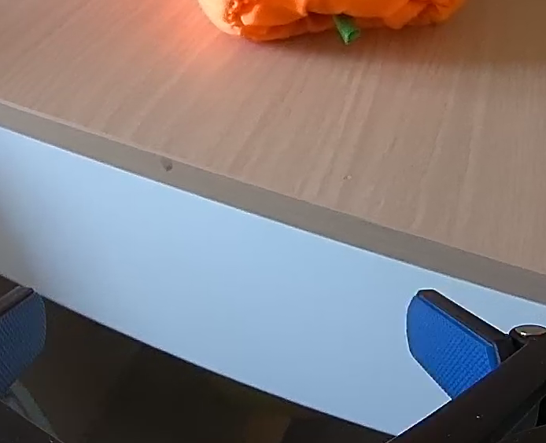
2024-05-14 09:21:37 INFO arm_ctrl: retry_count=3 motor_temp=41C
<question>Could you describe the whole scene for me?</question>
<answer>A light wood-grain tabletop with a pale front panel fills most of the view, and part of a bright orange, soft-looking item with a bit of green rests on it at the top. Two dark gripper fingers with blue textured pads reach in from the lower left and lower right. The area beneath the panel is dark.</answer>
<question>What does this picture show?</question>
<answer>It shows a gripper with blue-padded fingers in front of a wood-grain table that has a crumpled-looking orange item on top.</answer>
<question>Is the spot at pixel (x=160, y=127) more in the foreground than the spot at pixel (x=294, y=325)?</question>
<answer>Yes</answer>
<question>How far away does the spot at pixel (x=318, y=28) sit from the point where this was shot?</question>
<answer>Roughly 0.26 m from the viewpoint.</answer>
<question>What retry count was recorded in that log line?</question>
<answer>The log line recorded a retry count of 3.</answer>
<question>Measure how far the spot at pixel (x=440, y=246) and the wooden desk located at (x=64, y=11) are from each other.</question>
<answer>Looks like 0.22 m.</answer>
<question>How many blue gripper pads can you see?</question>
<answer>Two blue pads.</answer>
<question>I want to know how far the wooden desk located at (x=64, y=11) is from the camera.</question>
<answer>It's roughly 0.28 m from the lens.</answer>
